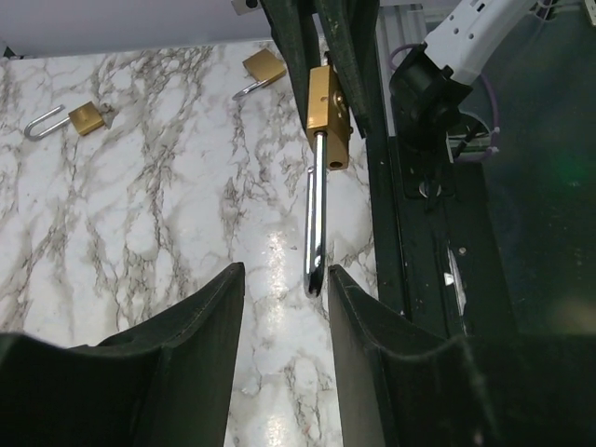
1. Align with the brass padlock at (330, 112): left or right?
right
2. From the fingertips, how far forward (along the gripper axis) is the brass padlock at (330, 112) (mm)? Number only.
28
